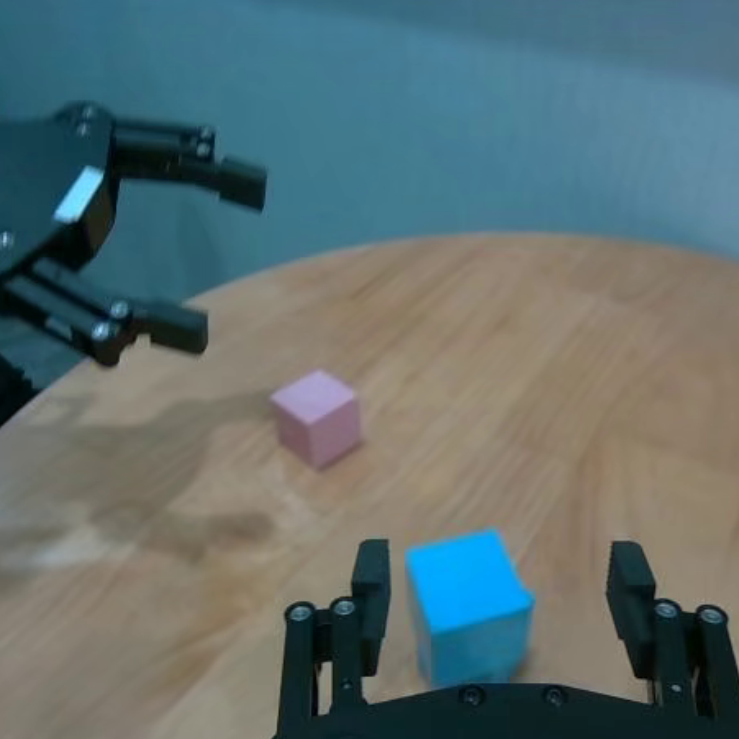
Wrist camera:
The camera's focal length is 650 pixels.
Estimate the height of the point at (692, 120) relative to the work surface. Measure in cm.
9.1 cm.
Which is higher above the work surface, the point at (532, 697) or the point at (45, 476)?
The point at (532, 697).
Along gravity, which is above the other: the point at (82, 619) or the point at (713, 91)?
The point at (713, 91).
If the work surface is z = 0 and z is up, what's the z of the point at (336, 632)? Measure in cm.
9.7 cm.
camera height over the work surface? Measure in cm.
22.0 cm.
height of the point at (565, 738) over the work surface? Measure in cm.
11.1 cm.
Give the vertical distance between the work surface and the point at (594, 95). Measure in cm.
9.4 cm.
